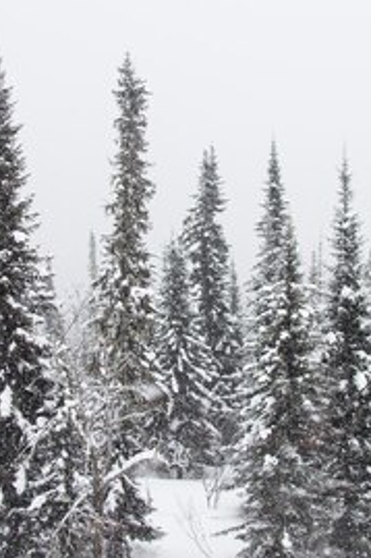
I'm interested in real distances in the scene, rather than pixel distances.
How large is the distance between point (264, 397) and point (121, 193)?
350 inches

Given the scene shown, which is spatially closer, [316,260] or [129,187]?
[129,187]

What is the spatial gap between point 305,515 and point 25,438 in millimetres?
9710

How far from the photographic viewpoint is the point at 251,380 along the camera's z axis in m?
26.9

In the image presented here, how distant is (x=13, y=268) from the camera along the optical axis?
23580mm

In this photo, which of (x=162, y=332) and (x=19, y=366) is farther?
(x=162, y=332)

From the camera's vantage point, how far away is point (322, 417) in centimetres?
2615

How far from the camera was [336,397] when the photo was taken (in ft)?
88.1

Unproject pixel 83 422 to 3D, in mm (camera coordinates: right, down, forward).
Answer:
(-3290, 4618, 23734)

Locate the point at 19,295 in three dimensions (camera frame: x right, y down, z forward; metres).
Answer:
(-5.44, 0.54, 23.86)

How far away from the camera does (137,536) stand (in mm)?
26727

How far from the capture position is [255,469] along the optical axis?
25.3 metres

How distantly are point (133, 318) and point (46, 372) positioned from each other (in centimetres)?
394

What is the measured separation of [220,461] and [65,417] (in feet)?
73.6

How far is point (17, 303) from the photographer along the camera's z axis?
77.1ft

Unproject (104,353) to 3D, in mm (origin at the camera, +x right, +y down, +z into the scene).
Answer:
(-2752, 2529, 24905)

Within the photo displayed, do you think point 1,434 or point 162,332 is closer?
point 1,434

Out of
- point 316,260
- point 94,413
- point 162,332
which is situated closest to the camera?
point 94,413

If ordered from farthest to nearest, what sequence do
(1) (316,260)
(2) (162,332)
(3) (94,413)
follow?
(1) (316,260) > (2) (162,332) > (3) (94,413)

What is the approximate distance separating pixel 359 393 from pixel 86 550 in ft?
37.2

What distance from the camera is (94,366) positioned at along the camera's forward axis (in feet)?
84.7

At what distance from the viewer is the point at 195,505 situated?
36683 mm

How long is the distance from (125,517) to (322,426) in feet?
25.8
